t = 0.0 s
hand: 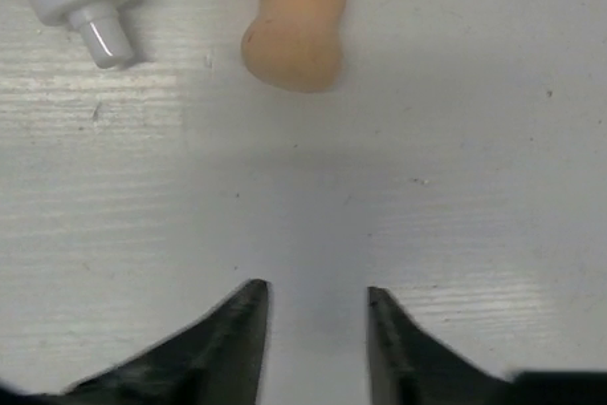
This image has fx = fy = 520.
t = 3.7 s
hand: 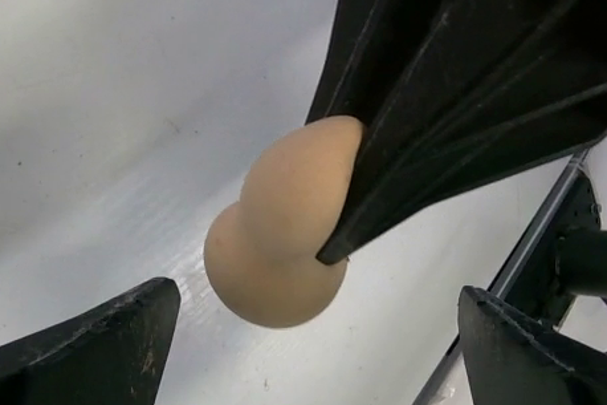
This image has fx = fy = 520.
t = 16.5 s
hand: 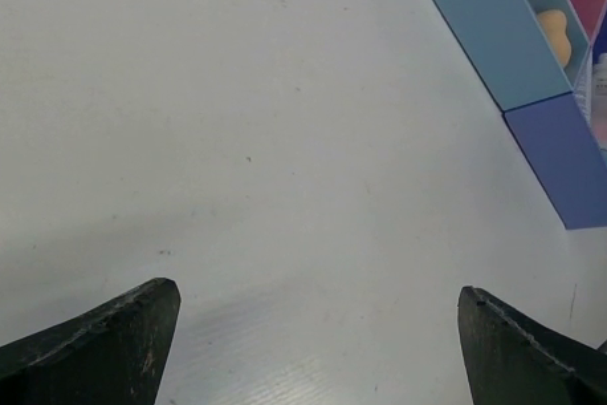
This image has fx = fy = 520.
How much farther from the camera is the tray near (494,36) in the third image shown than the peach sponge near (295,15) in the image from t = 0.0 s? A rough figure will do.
26 centimetres.
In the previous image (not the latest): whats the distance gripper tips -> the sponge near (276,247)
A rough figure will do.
4 centimetres.
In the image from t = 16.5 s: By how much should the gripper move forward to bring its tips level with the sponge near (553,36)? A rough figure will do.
35 centimetres.
